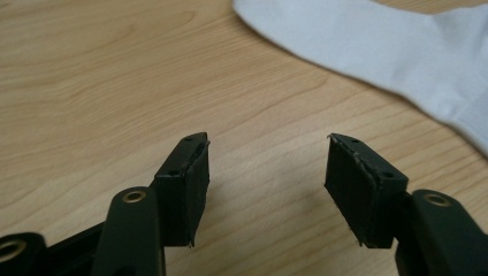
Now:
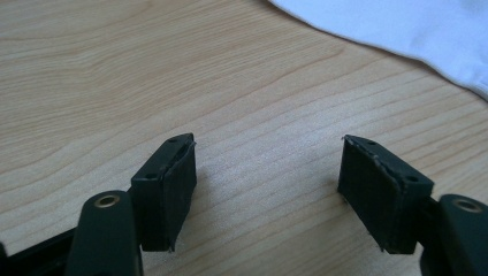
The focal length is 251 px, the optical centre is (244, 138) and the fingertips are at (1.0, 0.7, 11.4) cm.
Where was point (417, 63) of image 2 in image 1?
[397, 96]
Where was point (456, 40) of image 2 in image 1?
[436, 74]
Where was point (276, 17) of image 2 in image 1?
[260, 45]
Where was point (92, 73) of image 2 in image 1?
[70, 105]
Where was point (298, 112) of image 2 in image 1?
[280, 148]
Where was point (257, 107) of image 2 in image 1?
[238, 144]
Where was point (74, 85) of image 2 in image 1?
[50, 119]
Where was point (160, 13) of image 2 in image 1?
[142, 39]
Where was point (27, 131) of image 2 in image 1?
out of view
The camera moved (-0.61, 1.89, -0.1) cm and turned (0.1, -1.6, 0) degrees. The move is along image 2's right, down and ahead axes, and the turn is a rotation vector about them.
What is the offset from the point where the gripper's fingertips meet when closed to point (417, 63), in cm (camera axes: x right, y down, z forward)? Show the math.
Same point in image 1: (397, 96)
Lens distortion: small
Without the rotation = (397, 96) rotated by (-0.1, 1.6, 0) degrees = (407, 96)
Disparity in y = 96 - 63 = 33 px
Pixels from centre = 96 - 138 = -42 px
Depth = (focal length * move down - pixels from centre * move ahead) / disparity = (251 * 1.89 - (-42) * (-0.1)) / 33 = (474.39 - 4.2) / 33 = 470.19 / 33 = 14.2 cm
Right of the camera = (x - centre x) * depth / focal length = (417 - 244) * 14.2 / 251 = 9.8 cm
Down from the camera = (y - centre y) * depth / focal length = (63 - 138) * 14.2 / 251 = -4.2 cm
From the fingertips = (right, down, depth) - fingertips = (9.8, -4.2, 14.2) - (1.0, 0.7, 11.4) = (8.8, -4.9, 2.8) cm
Is that point where the fingertips would close? no
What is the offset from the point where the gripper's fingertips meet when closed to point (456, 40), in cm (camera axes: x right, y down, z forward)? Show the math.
Same point in image 1: (436, 74)
Lens distortion: small
Without the rotation = (436, 74) rotated by (-0.1, 1.6, 0) degrees = (447, 73)
Disparity in y = 73 - 40 = 33 px
Pixels from centre = 73 - 138 = -65 px
Depth = (focal length * move down - pixels from centre * move ahead) / disparity = (251 * 1.89 - (-65) * (-0.1)) / 33 = (474.39 - 6.5) / 33 = 467.89 / 33 = 14.2 cm
Right of the camera = (x - centre x) * depth / focal length = (456 - 244) * 14.2 / 251 = 12.0 cm
Down from the camera = (y - centre y) * depth / focal length = (40 - 138) * 14.2 / 251 = -5.5 cm
From the fingertips = (right, down, depth) - fingertips = (12.0, -5.5, 14.2) - (1.0, 0.7, 11.4) = (11.0, -6.2, 2.8) cm
Is that point where the fingertips would close? no
